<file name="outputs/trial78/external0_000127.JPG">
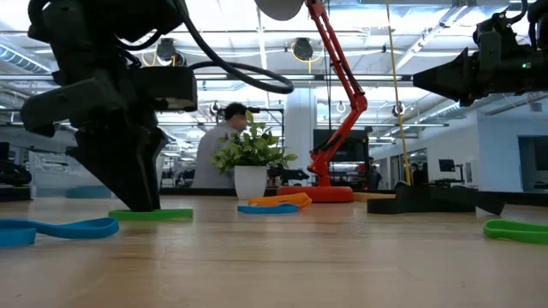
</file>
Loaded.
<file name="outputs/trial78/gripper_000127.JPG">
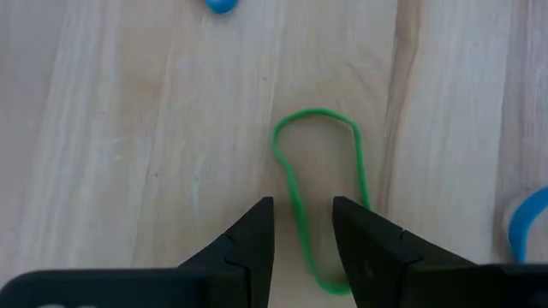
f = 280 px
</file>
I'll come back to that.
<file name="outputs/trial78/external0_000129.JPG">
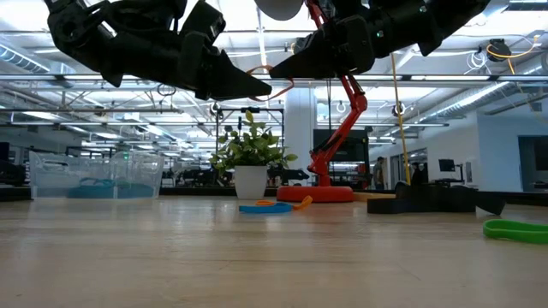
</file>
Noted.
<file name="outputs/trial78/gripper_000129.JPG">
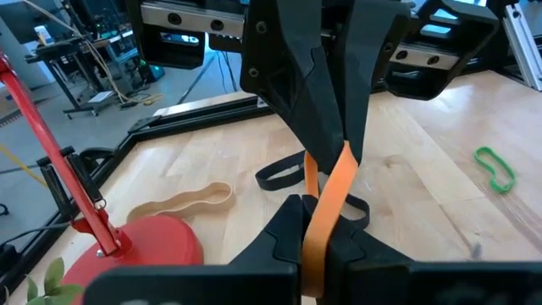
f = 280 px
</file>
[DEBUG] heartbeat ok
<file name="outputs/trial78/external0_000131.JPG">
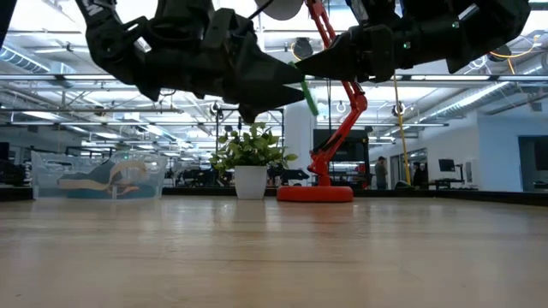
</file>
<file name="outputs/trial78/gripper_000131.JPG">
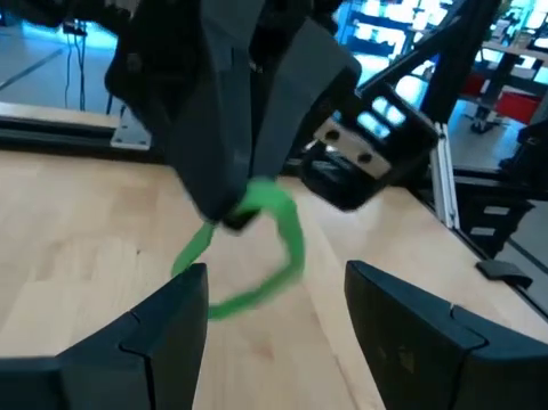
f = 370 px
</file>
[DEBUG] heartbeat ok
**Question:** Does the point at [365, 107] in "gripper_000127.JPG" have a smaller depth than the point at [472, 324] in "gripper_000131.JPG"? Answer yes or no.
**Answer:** No

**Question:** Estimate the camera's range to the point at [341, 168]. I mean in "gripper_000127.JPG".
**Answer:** 109 mm

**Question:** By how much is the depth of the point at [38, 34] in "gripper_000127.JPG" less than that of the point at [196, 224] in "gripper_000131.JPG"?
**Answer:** 273 mm

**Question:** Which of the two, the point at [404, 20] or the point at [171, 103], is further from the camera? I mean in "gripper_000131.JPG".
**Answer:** The point at [404, 20]

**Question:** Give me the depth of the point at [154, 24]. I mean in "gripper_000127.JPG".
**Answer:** 112 mm

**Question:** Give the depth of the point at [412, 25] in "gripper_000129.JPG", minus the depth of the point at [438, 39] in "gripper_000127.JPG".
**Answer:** 31 mm

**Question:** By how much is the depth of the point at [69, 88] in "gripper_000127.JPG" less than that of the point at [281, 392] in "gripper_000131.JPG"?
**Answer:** 132 mm

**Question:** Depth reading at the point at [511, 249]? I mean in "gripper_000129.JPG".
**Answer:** 229 mm

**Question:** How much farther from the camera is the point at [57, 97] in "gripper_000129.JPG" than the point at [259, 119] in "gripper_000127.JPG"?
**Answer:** 4954 mm

